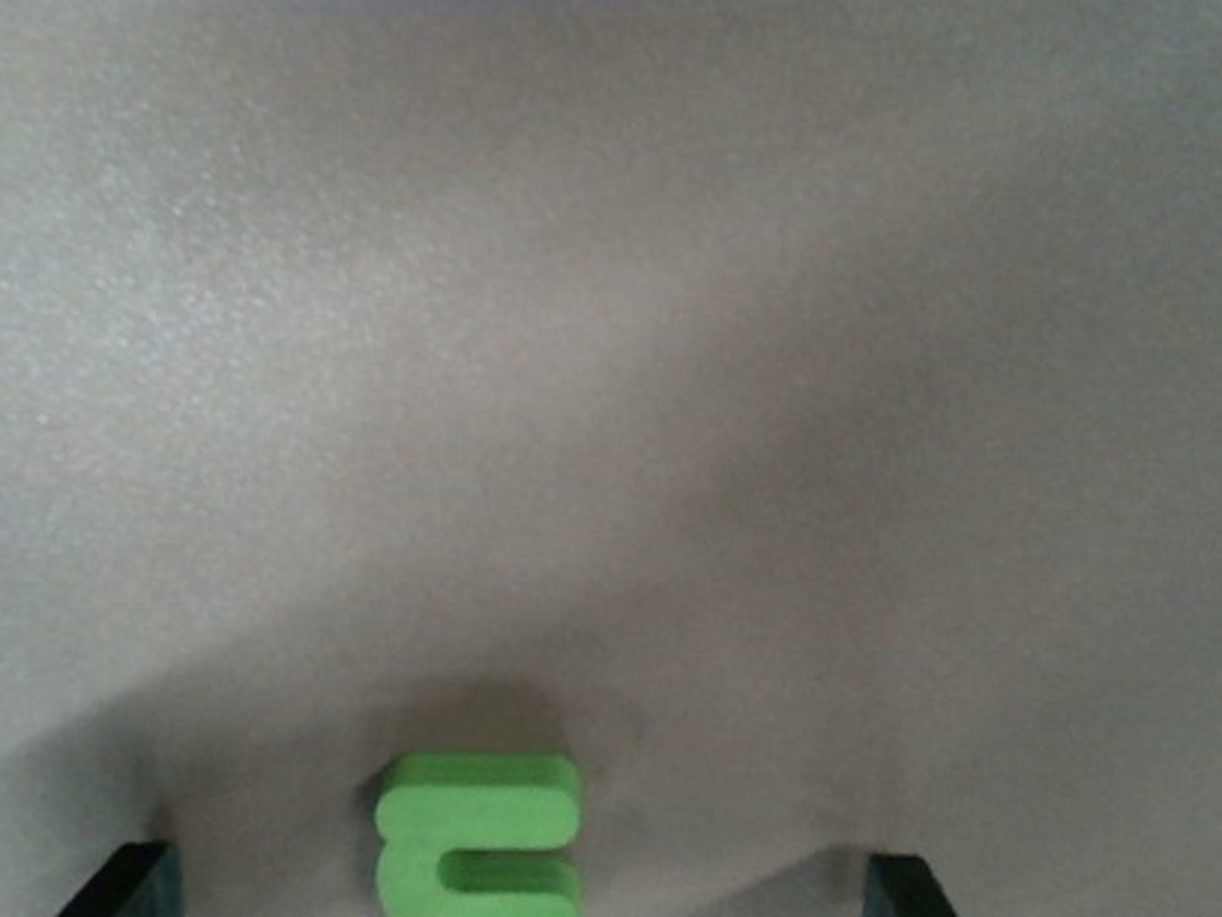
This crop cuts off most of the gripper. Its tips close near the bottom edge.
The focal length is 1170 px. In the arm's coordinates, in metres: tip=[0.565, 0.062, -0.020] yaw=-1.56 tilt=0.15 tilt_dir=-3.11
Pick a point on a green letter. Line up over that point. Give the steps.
Green letter: at (480, 852)
Spot straight below the gripper: (523, 910)
Offset right in the image: about -0.004 m
Offset up in the image: about 0.018 m
Image right, in the arm's axes = (cos(yaw), sin(yaw)) = (cos(-1.56), sin(-1.56)) = (0.011, -1.000)
Image up, in the arm's axes = (-sin(yaw), cos(yaw)) = (1.000, 0.011)
Move = offset right * image right + offset up * image up = -0.004 * (0.011, -1.000) + 0.018 * (1.000, 0.011) = (0.018, 0.004) m
Target = tip + move = (0.565, 0.062) + (0.018, 0.004) = (0.583, 0.066) m
Distance to move = sqrt(0.018^2 + 0.004^2) = 0.018 m
Lined up to begin with (within 0.02 m)? 0.018 < 0.02, so yes
